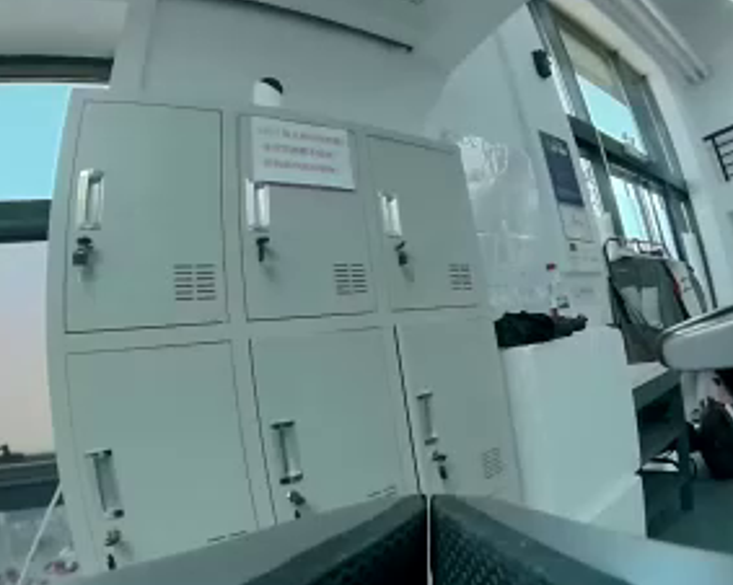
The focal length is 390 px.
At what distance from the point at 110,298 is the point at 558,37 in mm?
4272

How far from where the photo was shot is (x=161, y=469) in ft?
1.876

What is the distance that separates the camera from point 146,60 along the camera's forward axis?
1.180 metres

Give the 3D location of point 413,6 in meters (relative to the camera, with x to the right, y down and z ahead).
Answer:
(0.188, -1.410, 1.678)

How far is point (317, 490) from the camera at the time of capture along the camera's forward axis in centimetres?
66.7

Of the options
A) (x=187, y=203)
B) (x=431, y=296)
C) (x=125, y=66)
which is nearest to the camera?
(x=187, y=203)

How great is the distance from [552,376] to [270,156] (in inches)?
33.69

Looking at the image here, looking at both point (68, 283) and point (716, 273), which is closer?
point (68, 283)

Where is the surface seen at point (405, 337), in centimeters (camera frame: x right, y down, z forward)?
(8.2, 9.7, 82.7)

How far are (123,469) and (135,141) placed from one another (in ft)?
1.855

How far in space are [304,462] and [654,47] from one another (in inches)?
255.34

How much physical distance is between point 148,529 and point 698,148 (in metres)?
6.816

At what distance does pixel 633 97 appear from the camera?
13.189ft

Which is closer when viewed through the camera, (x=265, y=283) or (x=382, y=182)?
(x=265, y=283)

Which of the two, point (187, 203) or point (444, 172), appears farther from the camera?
point (444, 172)

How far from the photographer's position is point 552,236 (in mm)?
1895

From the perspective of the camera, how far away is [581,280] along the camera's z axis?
6.377 feet

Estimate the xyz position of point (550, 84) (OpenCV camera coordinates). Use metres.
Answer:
(1.229, -1.470, 2.340)

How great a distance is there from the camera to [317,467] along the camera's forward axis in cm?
67.9

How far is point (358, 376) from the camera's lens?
760 millimetres

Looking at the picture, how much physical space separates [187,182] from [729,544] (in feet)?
7.392

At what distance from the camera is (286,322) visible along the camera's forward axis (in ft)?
2.375

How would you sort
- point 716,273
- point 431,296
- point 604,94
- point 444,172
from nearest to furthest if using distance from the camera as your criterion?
1. point 431,296
2. point 444,172
3. point 604,94
4. point 716,273
